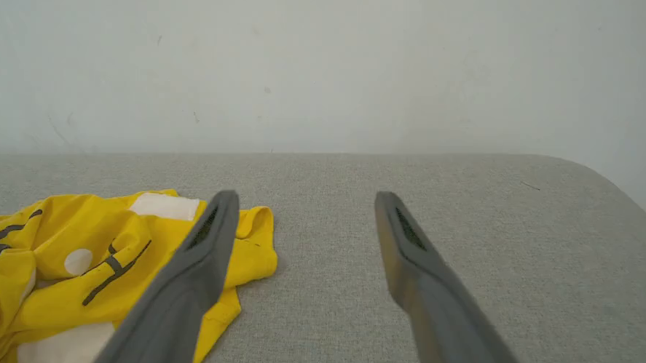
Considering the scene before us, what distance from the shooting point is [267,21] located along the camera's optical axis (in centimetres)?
51.0

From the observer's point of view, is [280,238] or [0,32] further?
[0,32]

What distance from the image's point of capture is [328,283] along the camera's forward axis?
28.1cm

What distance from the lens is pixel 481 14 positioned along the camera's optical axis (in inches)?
19.34

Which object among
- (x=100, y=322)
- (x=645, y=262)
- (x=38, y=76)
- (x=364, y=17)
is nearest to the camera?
(x=100, y=322)

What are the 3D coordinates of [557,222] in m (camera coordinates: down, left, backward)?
(0.040, -0.230, -0.357)

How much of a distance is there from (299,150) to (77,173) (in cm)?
32.2

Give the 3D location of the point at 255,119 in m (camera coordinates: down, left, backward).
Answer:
(-0.102, 0.109, -0.589)

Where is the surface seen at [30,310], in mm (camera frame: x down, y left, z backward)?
(81, 183, -215)

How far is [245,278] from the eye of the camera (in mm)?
273

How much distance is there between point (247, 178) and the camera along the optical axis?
0.415 m

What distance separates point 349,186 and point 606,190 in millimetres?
290

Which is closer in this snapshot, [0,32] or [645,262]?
[645,262]

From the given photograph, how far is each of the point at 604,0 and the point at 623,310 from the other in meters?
0.419

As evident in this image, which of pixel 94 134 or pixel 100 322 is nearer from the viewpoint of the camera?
pixel 100 322

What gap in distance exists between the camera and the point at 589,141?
0.571 m

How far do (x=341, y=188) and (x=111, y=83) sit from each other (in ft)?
1.436

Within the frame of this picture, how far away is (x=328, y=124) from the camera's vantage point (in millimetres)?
585

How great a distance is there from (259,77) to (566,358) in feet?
1.616

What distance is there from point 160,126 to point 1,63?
0.903 feet

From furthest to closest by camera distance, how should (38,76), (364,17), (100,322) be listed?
(38,76)
(364,17)
(100,322)

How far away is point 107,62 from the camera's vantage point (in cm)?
55.3

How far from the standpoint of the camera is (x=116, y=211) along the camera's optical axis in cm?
28.3
